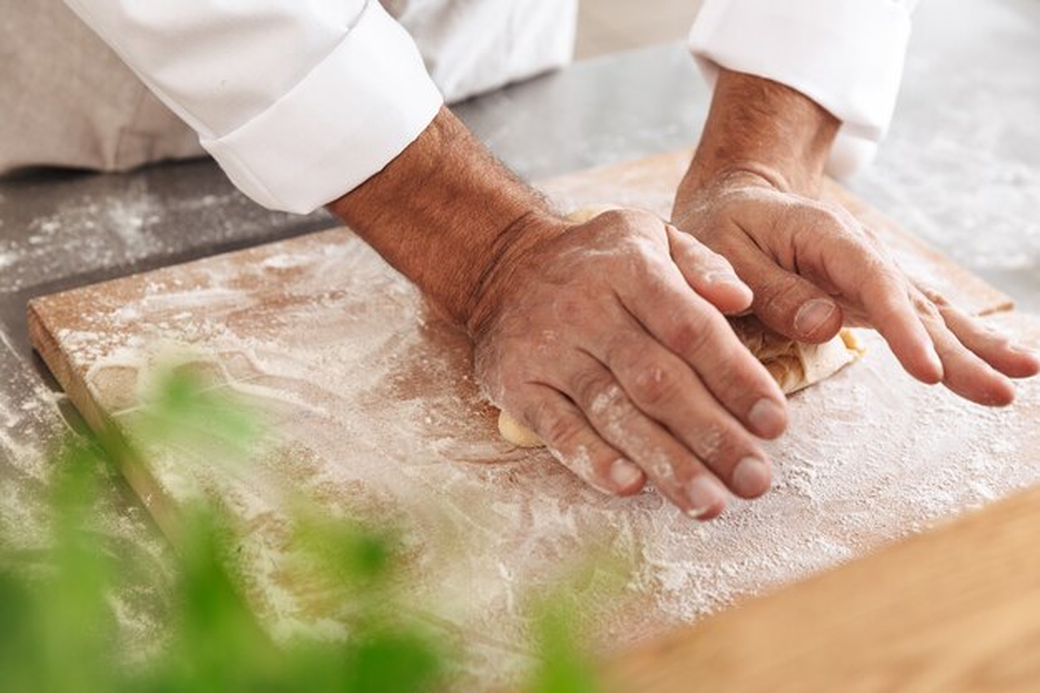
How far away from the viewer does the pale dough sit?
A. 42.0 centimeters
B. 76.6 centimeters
B
